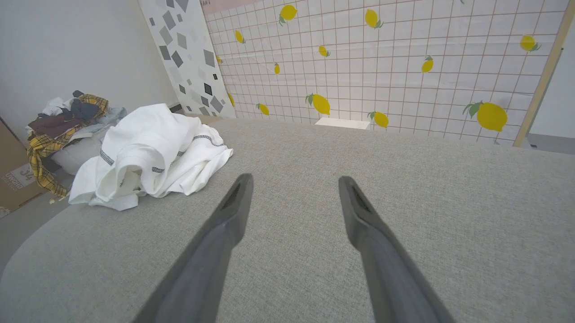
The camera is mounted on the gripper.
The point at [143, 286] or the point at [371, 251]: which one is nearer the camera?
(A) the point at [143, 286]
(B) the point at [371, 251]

B

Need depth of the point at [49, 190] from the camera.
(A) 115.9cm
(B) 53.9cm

A

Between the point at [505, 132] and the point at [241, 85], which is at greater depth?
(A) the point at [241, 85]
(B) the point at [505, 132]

A

